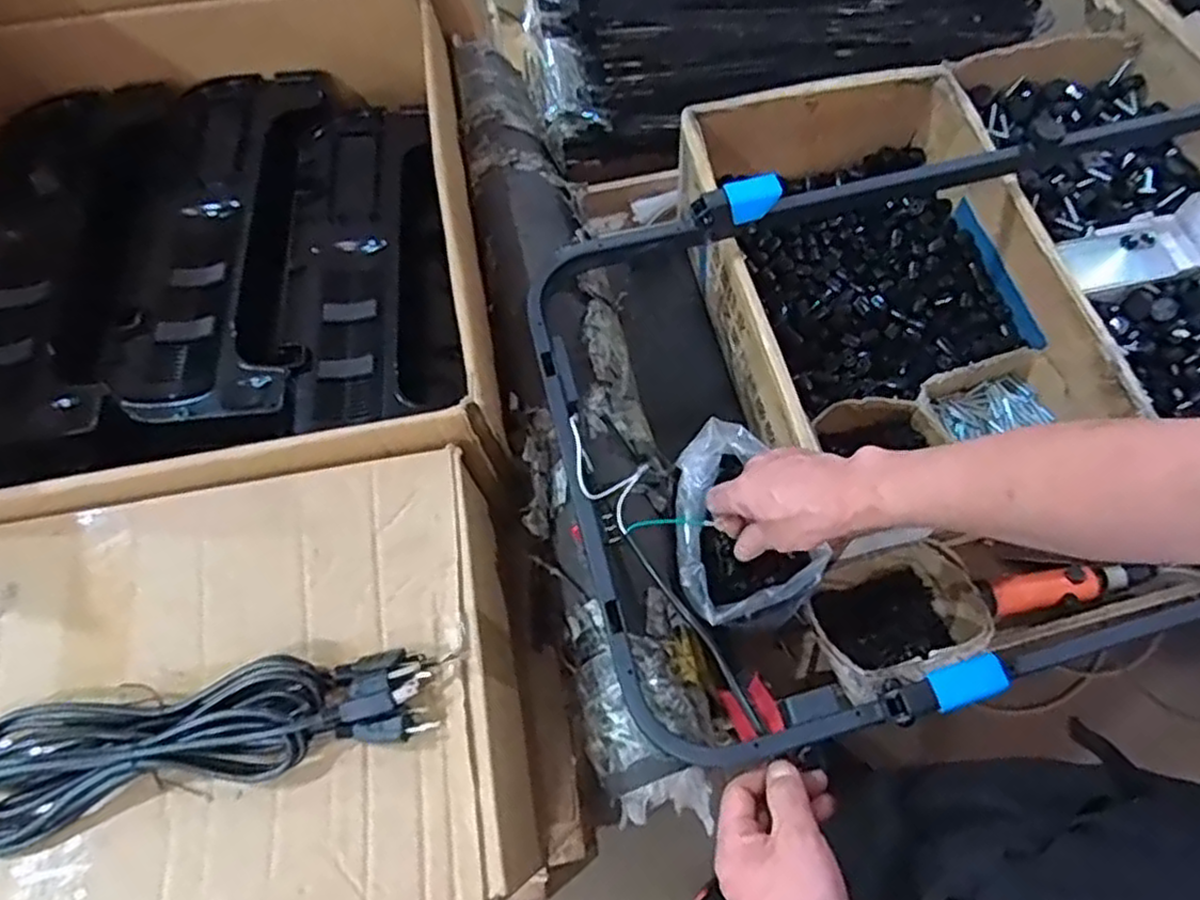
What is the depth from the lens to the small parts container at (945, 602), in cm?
78.4
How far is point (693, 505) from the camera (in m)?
0.675
